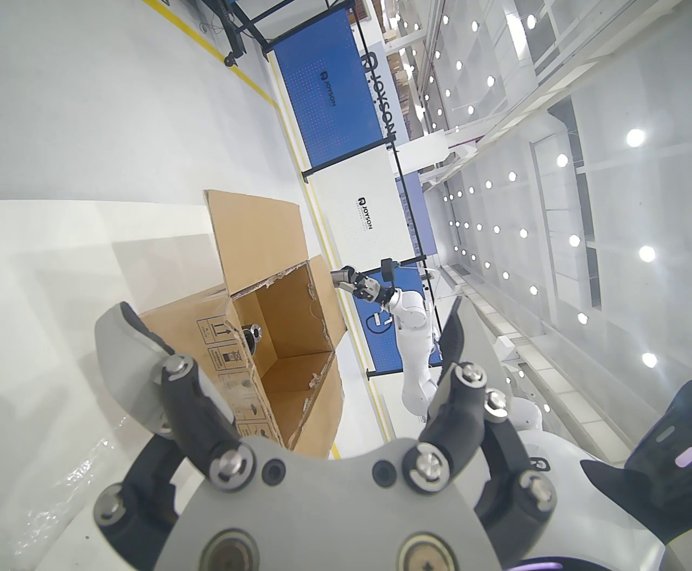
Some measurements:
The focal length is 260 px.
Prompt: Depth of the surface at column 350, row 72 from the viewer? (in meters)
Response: It's about 2.763 meters away.

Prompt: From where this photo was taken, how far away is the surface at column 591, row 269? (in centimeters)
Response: The surface at column 591, row 269 sits about 420.1 centimeters away.

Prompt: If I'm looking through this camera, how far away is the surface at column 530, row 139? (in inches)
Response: 184.7 inches from the camera.

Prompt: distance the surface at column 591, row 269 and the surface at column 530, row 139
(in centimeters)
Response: It comes to 266.2 centimeters.

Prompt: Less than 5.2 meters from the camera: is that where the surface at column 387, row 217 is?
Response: yes

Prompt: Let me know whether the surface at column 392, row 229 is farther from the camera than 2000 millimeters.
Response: yes

